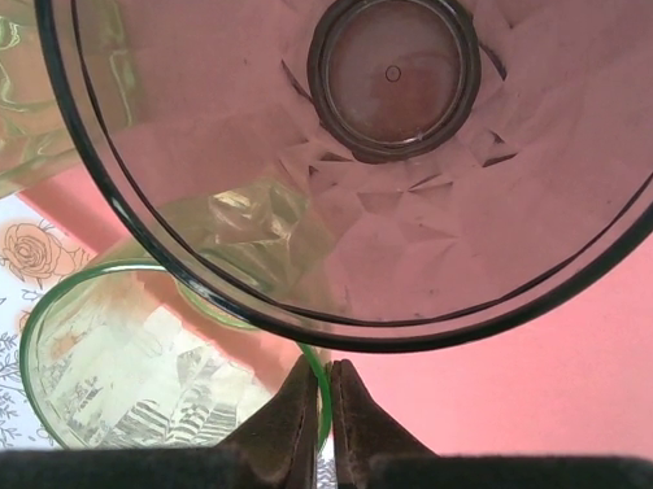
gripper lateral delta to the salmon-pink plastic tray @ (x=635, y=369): 13.1 centimetres to the right
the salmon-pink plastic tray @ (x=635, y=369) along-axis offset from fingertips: 3.7 centimetres
